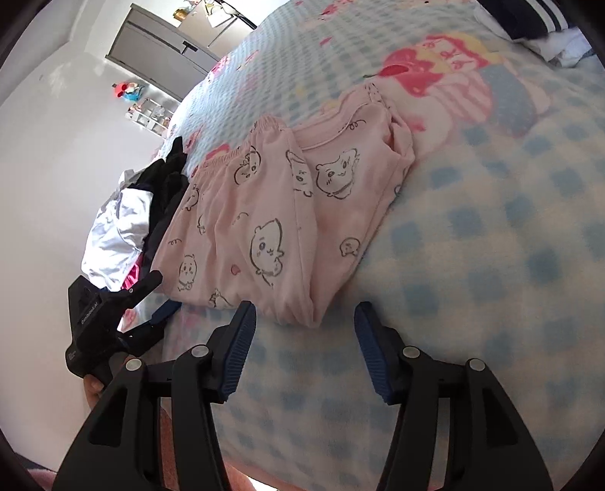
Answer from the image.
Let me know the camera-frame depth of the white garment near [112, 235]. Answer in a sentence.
In camera coordinates, the white garment near [112, 235] has a depth of 38.1 cm.
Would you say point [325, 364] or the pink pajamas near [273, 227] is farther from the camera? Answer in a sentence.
Checking point [325, 364] against the pink pajamas near [273, 227], the farther from the camera turns out to be the pink pajamas near [273, 227].
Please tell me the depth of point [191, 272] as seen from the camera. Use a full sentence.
The distance between the camera and point [191, 272] comes out to 21.6 cm.
